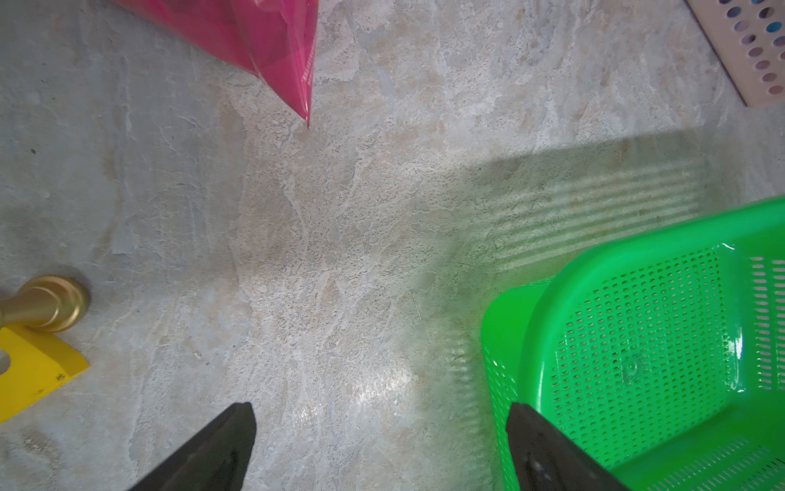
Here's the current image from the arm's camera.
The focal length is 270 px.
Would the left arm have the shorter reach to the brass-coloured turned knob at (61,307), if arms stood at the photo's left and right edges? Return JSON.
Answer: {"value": "yes"}
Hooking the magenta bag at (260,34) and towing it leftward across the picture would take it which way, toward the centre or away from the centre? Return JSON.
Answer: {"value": "away from the centre"}
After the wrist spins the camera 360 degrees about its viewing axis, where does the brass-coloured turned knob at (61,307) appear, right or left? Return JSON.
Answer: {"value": "left"}
